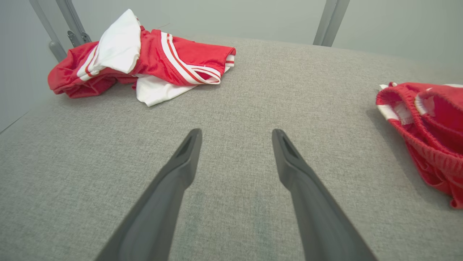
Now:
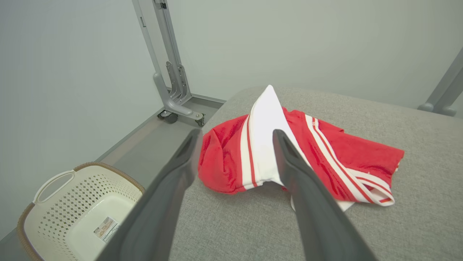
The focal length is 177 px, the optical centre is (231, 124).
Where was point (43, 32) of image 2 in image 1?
out of view
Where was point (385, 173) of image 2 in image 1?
[219, 66]
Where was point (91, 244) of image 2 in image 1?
out of view
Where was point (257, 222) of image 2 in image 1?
[102, 112]
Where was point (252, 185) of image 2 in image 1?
[87, 75]
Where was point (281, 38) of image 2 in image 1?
out of view
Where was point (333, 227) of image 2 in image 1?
on the gripper
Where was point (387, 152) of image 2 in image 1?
[220, 49]
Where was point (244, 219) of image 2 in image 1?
[91, 113]
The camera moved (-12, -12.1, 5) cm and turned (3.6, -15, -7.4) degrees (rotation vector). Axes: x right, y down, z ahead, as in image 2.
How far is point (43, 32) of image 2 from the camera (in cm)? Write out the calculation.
Same point in image 1: out of view, so can't triangulate
Estimated depth ≈ 43.1 cm
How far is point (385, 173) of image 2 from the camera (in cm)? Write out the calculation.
Same point in image 1: (219, 66)
Lens distortion: too large to triangulate
Estimated depth ≈ 19.8 cm
